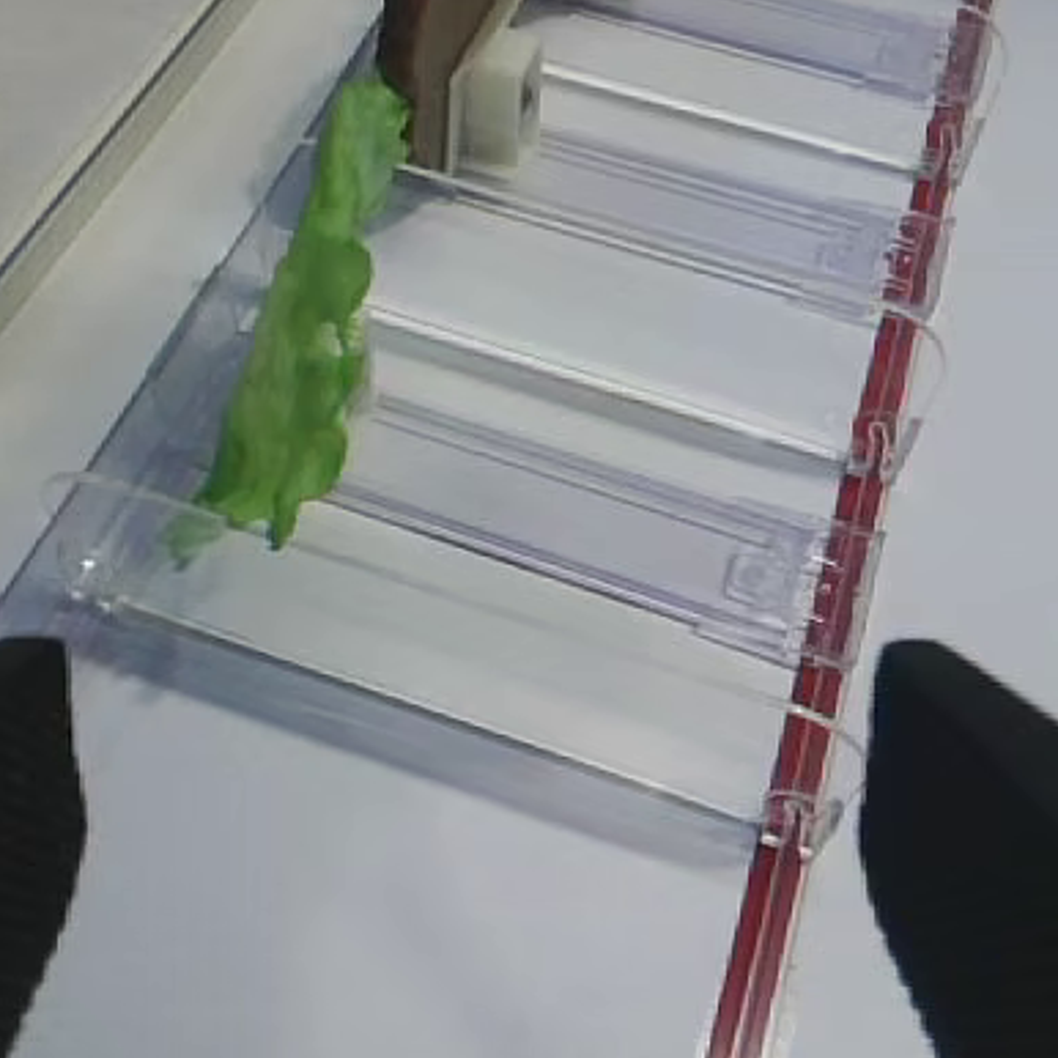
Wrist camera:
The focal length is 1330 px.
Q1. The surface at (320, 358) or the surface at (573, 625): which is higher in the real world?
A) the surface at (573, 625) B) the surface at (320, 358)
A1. B) the surface at (320, 358)

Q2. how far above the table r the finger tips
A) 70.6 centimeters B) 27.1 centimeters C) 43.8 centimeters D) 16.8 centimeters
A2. D) 16.8 centimeters

